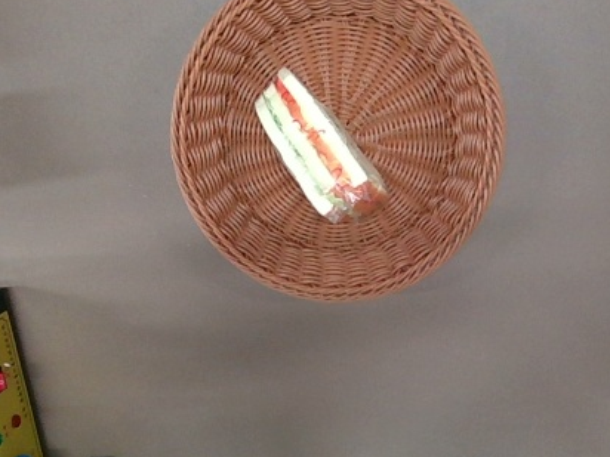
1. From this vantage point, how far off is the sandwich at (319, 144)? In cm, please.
I'd estimate 47.1 cm.
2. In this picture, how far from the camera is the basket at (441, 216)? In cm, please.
Close to 54.1 cm.
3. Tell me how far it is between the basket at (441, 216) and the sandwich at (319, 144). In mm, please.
Somewhere around 148 mm.
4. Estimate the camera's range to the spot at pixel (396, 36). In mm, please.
Roughly 529 mm from the viewpoint.
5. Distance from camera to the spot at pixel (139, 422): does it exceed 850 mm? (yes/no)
no
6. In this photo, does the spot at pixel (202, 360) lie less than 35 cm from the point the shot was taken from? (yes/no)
no
